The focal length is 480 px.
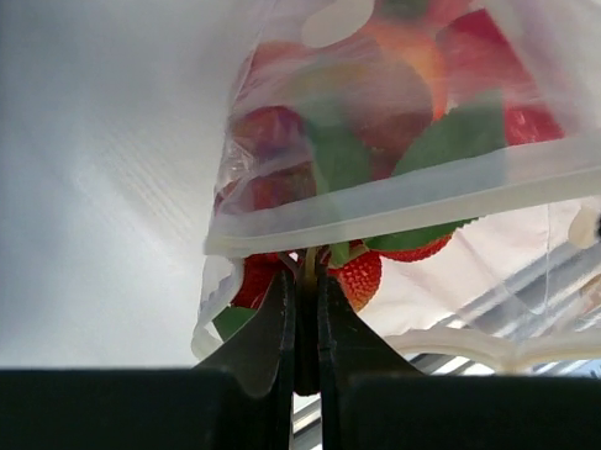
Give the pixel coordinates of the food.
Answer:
[385,84]

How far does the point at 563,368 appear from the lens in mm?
434

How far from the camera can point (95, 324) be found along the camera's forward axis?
0.343m

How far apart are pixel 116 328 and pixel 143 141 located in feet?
0.448

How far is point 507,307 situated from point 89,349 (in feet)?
1.099

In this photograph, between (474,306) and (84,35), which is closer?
(84,35)

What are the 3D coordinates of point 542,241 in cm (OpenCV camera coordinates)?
(20.1, 1.3, 39.1)

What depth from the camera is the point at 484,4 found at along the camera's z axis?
31.9 centimetres

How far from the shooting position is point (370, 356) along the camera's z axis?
84 mm

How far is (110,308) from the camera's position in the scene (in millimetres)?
341

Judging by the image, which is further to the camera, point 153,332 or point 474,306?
point 474,306

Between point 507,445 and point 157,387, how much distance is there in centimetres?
2.4

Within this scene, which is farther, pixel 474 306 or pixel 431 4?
pixel 474 306

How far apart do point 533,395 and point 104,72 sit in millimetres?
309

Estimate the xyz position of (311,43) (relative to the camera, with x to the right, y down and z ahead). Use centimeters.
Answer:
(0.7, -11.5, 30.4)

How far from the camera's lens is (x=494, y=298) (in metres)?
0.403

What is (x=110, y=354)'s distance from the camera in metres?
0.352

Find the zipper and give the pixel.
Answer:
[478, 176]

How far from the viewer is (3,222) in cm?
31.0
